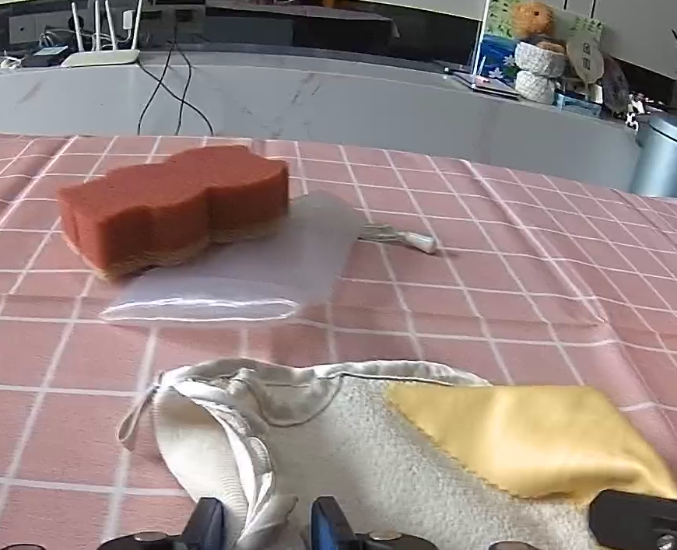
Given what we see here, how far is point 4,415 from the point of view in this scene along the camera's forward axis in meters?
0.181

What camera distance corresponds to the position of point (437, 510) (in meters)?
0.156

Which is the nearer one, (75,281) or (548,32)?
(75,281)

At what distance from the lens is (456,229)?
372 mm

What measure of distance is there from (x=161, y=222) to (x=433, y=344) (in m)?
0.137

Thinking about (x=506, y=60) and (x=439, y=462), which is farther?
(x=506, y=60)

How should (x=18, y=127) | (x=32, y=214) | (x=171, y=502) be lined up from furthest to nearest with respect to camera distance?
(x=18, y=127)
(x=32, y=214)
(x=171, y=502)

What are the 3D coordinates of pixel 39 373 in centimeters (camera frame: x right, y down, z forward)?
(-11.7, 3.6, 20.3)

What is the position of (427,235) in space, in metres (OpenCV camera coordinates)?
(0.055, -0.025, 0.355)

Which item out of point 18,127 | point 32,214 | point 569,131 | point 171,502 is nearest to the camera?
point 171,502

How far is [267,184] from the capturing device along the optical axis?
29.6 centimetres

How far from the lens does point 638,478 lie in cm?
15.4

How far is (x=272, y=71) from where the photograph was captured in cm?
136.0

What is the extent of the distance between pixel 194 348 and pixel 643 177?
5.095ft

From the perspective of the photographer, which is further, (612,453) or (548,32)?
(548,32)

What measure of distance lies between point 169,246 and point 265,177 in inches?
2.44

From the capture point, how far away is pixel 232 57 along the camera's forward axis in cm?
143.6

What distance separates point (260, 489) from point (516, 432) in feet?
0.292

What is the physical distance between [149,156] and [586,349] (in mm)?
337

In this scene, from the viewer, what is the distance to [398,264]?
316 mm

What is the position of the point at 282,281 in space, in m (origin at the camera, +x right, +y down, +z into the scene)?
(-0.025, 0.003, 0.265)

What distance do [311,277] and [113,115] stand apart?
1.283 meters

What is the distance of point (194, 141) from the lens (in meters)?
0.467
